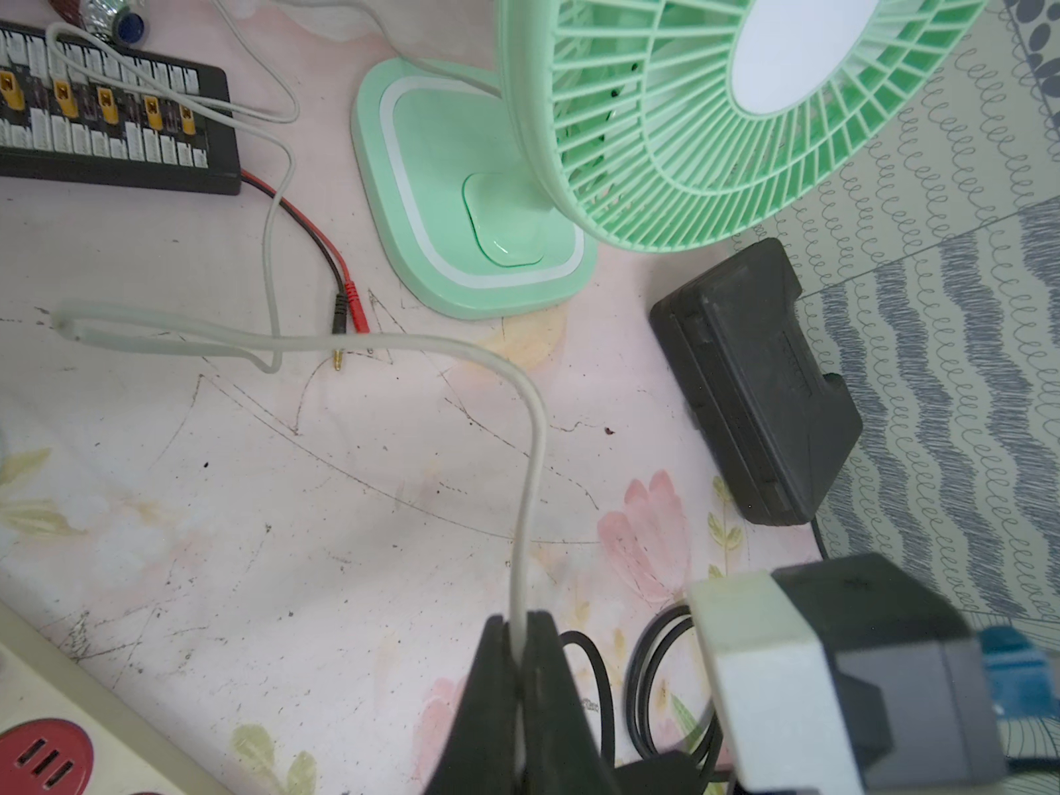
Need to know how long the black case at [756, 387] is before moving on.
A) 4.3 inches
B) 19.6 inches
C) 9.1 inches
C) 9.1 inches

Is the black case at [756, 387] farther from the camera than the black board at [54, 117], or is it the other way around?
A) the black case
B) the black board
A) the black case

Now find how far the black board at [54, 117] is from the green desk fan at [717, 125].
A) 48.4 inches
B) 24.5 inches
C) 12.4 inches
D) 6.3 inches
C) 12.4 inches

